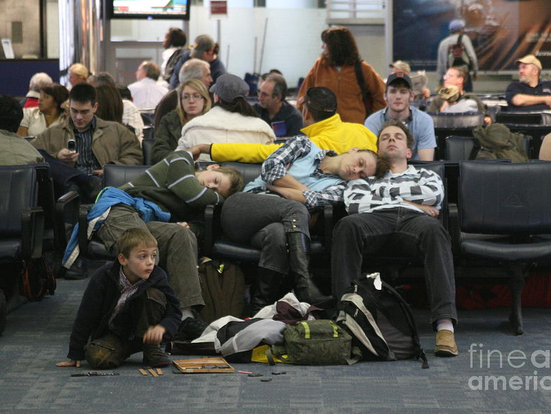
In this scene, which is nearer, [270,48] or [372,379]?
[372,379]

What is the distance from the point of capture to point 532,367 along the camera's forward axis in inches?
301

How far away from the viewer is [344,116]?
44.6 ft

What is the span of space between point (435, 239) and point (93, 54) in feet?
52.7

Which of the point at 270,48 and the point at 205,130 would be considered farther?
the point at 270,48

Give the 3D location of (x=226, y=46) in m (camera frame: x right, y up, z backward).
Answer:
(-0.90, 2.91, -30.74)

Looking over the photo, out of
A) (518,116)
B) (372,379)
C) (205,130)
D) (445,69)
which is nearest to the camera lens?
(372,379)

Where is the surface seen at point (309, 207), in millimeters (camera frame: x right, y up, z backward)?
(190, -2, -9409)

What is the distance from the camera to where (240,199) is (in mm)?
9355

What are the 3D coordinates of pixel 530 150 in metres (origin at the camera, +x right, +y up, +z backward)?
(1.90, 0.42, -12.53)

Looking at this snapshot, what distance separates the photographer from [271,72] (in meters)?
23.3

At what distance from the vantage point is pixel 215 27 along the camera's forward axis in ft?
102

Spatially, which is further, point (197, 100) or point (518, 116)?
point (518, 116)

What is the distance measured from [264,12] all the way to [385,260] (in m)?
22.5

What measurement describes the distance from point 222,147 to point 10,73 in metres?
12.7

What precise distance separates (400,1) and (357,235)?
56.6 feet

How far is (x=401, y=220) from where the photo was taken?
893cm

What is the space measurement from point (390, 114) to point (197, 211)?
2453 mm

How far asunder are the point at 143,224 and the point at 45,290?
4.97 ft

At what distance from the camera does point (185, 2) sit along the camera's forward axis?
27.4 meters

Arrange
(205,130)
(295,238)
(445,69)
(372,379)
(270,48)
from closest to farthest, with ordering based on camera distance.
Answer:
(372,379)
(295,238)
(205,130)
(445,69)
(270,48)

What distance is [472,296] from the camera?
9904 millimetres

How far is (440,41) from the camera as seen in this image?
25695 millimetres
